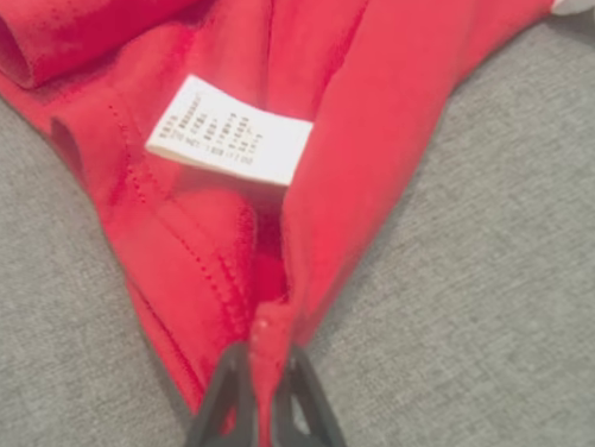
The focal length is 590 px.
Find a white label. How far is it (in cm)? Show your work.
Location: (219, 134)
Edges: (165, 111), (297, 163)
Size in pixels = sqrt((297 - 165)**2 + (163 - 111)**2) = 142 px
Physical size ~ 3.0 cm
Depth = focal length * physical size / size in pixels = 590 * 3.0 / 142 = 12.5 cm
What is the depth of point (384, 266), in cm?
14.1
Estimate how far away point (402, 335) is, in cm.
13.2
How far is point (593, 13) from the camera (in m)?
0.195
